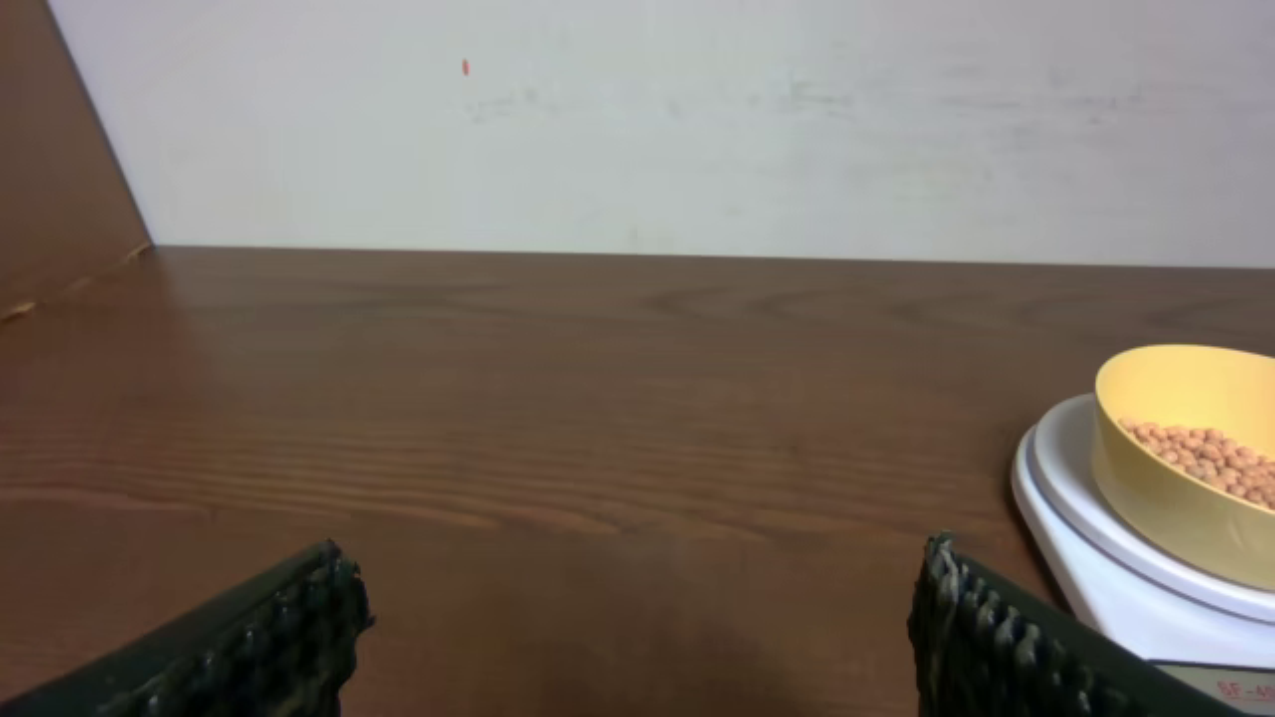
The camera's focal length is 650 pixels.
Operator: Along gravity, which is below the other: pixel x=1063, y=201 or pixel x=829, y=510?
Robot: Pixel x=829, y=510
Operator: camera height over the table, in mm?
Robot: Around 240 mm
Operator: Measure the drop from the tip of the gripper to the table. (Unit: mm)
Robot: Around 162 mm
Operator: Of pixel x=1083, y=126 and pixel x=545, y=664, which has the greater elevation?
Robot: Pixel x=1083, y=126
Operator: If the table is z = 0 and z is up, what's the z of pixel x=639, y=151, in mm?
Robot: Around 96 mm
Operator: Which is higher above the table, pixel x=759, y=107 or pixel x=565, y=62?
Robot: Pixel x=565, y=62
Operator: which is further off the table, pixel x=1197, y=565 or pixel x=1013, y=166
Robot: Pixel x=1013, y=166
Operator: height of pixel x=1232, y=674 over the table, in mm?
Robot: Around 21 mm
